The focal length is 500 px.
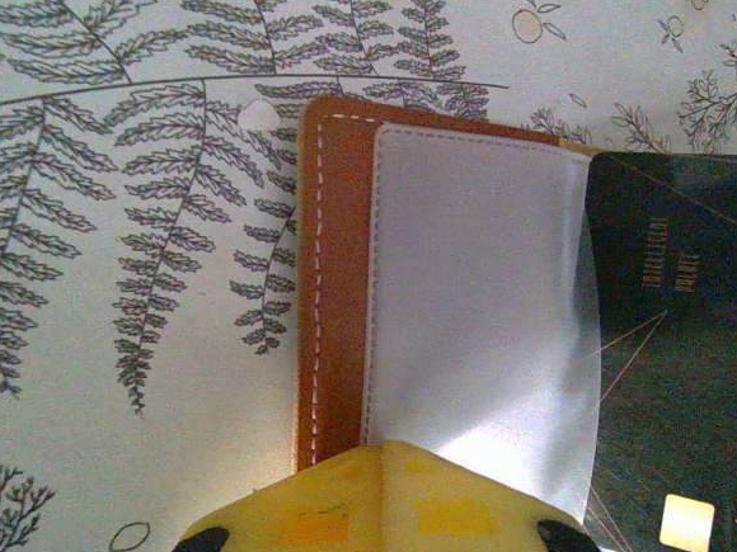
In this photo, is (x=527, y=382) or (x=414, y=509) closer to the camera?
(x=414, y=509)

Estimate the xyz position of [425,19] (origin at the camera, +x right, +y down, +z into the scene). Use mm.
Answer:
(12, -54, 104)

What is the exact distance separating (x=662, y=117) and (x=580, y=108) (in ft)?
0.098

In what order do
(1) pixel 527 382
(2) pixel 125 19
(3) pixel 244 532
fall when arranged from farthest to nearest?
(1) pixel 527 382
(2) pixel 125 19
(3) pixel 244 532

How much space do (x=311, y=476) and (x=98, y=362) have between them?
0.039 m

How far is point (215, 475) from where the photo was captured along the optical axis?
0.282 feet

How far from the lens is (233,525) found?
63 mm

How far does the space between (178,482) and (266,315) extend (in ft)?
0.105

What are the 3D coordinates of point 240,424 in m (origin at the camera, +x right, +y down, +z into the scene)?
(-0.023, 0.027, 0.088)

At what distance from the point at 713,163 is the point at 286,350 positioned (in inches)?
3.55

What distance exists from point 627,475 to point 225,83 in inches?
4.42

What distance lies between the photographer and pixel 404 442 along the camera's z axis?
0.294 ft

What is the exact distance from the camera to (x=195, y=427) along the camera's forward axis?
8.5 centimetres

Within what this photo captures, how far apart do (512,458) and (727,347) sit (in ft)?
0.155

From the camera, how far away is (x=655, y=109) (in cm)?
13.1

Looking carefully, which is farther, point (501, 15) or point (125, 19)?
point (501, 15)

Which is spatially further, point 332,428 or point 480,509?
point 332,428

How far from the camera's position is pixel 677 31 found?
0.135 meters

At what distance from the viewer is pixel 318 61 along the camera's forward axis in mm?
95

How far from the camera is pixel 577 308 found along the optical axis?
10.9cm

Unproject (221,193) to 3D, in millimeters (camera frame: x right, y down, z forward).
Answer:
(-26, -14, 87)

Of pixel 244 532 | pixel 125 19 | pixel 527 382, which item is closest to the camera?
pixel 244 532

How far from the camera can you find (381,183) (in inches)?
3.69
